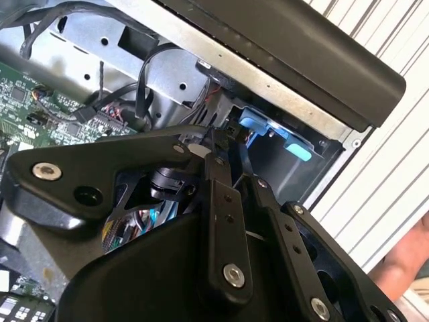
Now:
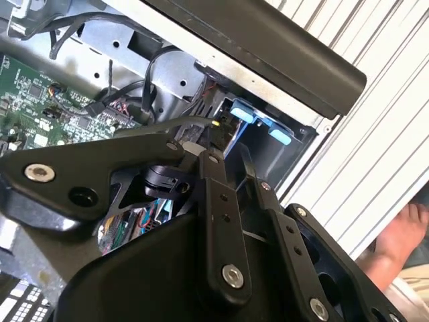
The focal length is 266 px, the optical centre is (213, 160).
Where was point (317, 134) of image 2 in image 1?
[343, 149]
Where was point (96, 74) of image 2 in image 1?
[86, 75]
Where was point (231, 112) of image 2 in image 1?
[240, 122]
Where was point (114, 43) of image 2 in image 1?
[102, 41]
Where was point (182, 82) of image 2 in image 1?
[182, 86]
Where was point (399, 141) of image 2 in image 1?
[419, 147]
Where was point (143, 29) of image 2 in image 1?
[135, 23]
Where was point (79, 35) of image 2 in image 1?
[61, 31]
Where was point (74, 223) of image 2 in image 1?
on the gripper
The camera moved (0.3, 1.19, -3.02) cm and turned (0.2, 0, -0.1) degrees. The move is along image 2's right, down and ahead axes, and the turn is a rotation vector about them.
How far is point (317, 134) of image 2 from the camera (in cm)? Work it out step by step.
Same point in image 1: (343, 149)
Lens distortion: small
Corrected for the turn = (343, 149) rotated by (-0.2, 0, 0.1) degrees = (343, 150)
Parallax in x = 343 - 317 = 26 px
Pixels from centre = 343 - 213 = 130 px
Depth = (focal length · move right - pixels from centre · move ahead) / parallax = (266 · 0.3 - 130 · (-3.02)) / 26 = (79.8 - (-392.6)) / 26 = 472.4 / 26 = 18.2 cm
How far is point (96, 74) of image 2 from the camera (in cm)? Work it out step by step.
Same point in image 1: (86, 75)
Lens distortion: small
Corrected for the turn = (86, 75) rotated by (-0.2, 0, 0.1) degrees = (86, 76)
Parallax in x = 86 - 96 = -10 px
Pixels from centre = 86 - 213 = -127 px
Depth = (focal length · move right - pixels from centre · move ahead) / parallax = (266 · 0.3 - (-127) · (-3.02)) / (-10) = (79.8 - 383.54) / (-10) = -303.74 / (-10) = 30.4 cm
